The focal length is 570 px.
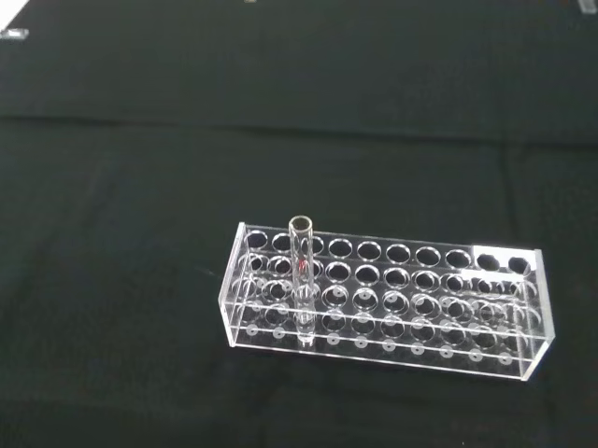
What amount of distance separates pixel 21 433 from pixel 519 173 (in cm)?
53.9

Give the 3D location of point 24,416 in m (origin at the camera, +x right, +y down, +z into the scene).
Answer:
(-0.221, 0.154, 0.460)

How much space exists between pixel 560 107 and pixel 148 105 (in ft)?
1.666

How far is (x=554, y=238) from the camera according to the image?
57.0 centimetres

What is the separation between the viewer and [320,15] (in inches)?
33.52

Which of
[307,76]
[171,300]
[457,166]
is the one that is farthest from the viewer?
[307,76]

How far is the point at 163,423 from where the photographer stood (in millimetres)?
454

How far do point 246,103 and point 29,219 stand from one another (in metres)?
0.286

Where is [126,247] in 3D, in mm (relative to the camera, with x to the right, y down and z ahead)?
(-174, 23, 571)

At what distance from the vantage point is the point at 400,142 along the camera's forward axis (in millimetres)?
666

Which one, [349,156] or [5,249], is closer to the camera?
[5,249]

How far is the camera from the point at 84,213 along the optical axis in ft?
1.977

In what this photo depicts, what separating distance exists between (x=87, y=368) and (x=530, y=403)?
1.199 ft

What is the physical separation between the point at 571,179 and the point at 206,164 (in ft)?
1.312

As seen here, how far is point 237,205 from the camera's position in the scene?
0.606 metres

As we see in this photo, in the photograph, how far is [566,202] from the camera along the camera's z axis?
60.1 centimetres

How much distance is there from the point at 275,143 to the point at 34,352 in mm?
335

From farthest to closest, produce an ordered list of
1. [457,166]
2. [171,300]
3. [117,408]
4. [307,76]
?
1. [307,76]
2. [457,166]
3. [171,300]
4. [117,408]

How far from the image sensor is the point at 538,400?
1.514 ft

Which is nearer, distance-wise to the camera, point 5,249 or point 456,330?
point 456,330

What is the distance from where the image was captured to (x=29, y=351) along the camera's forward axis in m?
0.498

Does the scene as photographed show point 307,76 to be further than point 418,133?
Yes

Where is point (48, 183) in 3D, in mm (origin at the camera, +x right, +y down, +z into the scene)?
(-278, -46, 632)
